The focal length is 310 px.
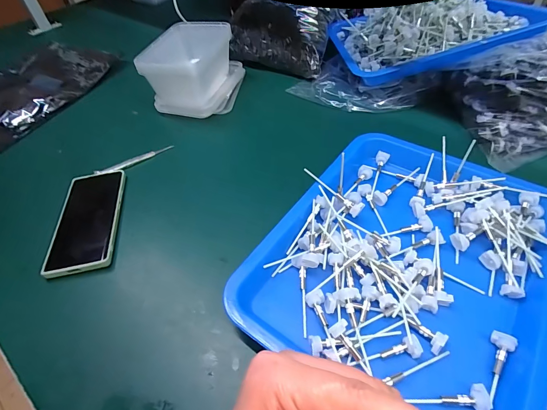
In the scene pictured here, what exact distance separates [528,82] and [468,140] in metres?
0.097

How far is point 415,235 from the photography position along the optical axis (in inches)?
14.25

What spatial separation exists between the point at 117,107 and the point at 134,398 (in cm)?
48.6

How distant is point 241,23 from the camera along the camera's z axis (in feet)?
2.060

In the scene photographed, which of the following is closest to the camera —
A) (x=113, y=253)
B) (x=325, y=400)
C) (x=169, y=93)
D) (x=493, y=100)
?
(x=325, y=400)

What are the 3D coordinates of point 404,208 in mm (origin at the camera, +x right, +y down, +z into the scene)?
(160, 4, 382)

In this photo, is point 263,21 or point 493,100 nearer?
point 493,100

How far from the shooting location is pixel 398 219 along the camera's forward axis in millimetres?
375

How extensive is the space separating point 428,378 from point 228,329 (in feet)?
0.605

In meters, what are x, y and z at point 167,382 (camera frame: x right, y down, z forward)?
(-0.094, 0.157, 0.278)

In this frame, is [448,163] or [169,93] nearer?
[448,163]

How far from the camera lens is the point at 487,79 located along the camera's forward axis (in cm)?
45.8

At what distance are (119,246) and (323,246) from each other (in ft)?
0.786

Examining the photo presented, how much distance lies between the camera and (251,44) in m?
0.624

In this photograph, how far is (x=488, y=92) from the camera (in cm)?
46.1

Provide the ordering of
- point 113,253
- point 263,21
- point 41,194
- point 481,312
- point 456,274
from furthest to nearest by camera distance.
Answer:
1. point 263,21
2. point 41,194
3. point 113,253
4. point 456,274
5. point 481,312

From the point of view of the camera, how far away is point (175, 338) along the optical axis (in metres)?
0.298

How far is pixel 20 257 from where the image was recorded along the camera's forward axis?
0.353 meters

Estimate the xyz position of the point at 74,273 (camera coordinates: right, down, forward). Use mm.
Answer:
(-220, 76, 346)

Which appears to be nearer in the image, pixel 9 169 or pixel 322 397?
pixel 322 397

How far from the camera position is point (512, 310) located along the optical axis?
29.6 cm

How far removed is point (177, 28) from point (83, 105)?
216 millimetres

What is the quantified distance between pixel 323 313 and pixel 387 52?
455mm
